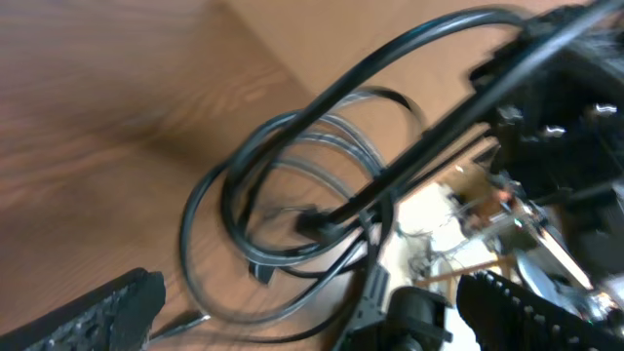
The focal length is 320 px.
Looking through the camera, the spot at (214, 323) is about 37.2 cm away.
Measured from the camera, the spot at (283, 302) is 45.4 cm away.
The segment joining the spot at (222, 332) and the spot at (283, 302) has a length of 10.3 cm.
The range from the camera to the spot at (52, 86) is 40.1 cm.
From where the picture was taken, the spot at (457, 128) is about 15.0 cm away.
